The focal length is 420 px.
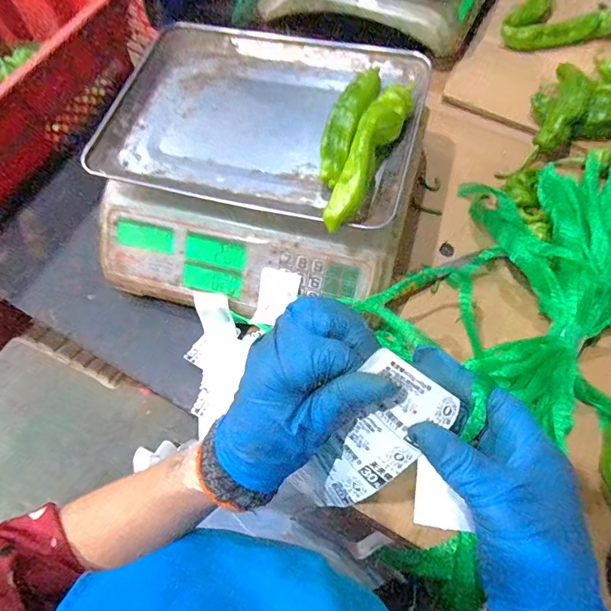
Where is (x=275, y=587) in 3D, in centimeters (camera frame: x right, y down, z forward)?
(-1.9, 17.7, 26.6)

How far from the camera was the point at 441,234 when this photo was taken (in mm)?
531

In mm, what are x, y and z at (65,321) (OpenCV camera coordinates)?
(-287, 19, 509)

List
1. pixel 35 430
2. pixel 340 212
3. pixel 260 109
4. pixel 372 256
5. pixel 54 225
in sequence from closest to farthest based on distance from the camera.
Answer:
pixel 340 212 → pixel 372 256 → pixel 260 109 → pixel 54 225 → pixel 35 430

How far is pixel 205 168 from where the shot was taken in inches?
17.72

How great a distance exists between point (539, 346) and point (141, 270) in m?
0.431

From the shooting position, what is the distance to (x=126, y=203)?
0.471m

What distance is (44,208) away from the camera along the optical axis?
22.88 inches

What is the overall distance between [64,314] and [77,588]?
14.32 inches

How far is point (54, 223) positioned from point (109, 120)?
18.8cm

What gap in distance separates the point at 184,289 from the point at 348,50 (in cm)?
33.1

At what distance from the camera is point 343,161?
409mm

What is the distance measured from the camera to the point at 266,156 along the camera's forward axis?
0.452 metres

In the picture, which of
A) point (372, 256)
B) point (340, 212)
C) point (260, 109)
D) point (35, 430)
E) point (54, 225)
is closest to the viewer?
point (340, 212)

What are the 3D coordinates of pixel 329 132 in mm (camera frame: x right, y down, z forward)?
(24, -174, 427)

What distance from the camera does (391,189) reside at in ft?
1.349

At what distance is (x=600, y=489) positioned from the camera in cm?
40.8

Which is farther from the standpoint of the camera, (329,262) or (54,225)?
(54,225)

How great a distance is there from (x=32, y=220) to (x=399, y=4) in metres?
0.585

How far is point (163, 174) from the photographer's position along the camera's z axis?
1.465 ft

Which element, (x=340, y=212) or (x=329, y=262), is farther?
(x=329, y=262)

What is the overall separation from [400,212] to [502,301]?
0.536 ft
